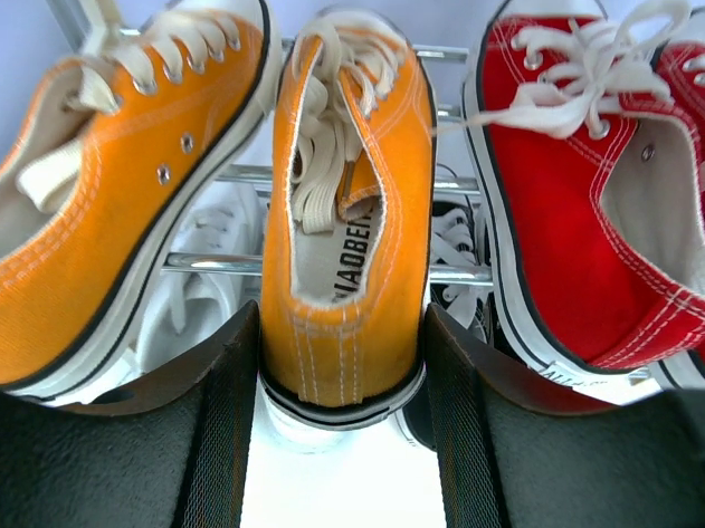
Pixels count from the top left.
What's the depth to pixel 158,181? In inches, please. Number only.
6.7
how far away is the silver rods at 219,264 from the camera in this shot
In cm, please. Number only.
21.5
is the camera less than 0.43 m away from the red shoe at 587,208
Yes.
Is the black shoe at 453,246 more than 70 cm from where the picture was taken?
No.
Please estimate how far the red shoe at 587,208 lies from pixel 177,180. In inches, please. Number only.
6.7
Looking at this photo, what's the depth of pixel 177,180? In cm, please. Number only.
17.7
